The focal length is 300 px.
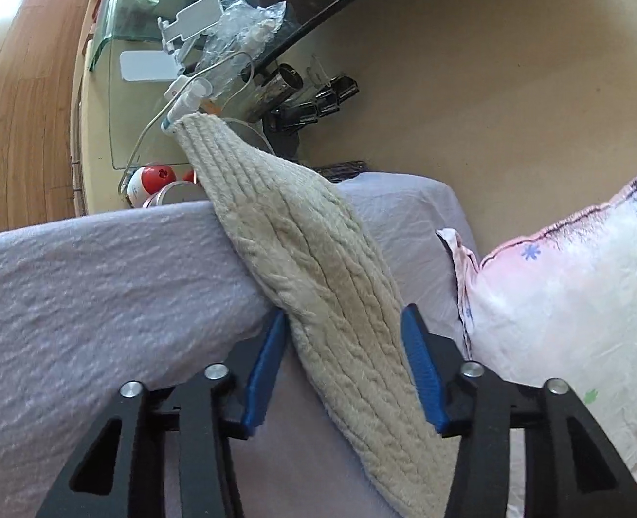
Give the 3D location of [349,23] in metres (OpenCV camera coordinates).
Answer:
(0.049, -0.441, 0.435)

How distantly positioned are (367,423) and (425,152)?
435 millimetres

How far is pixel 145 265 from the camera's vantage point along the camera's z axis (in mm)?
81

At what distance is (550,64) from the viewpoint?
0.911 ft

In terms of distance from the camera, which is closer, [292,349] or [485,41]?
[292,349]

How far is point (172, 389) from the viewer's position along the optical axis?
0.241ft

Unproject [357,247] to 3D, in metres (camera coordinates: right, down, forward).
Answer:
(0.018, -0.005, 0.133)

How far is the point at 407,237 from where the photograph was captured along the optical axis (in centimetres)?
20.8

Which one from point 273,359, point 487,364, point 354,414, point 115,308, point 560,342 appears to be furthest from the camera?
point 487,364

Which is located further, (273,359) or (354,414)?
(354,414)

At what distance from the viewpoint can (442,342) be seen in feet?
0.291

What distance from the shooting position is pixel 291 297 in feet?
0.352

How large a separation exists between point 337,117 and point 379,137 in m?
0.093

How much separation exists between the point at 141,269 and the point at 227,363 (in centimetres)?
3.8

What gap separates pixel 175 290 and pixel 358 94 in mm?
506

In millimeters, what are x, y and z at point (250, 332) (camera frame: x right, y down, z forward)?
(-24, 26, 103)

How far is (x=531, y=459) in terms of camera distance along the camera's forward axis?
49 mm

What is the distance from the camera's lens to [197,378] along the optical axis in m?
0.074

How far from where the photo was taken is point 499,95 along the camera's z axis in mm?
346

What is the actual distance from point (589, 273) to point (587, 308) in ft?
0.128

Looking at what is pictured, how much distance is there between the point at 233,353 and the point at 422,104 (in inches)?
18.83

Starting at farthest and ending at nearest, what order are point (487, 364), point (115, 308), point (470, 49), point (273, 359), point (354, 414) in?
point (470, 49) > point (487, 364) > point (354, 414) > point (273, 359) > point (115, 308)

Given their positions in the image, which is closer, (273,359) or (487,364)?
(273,359)
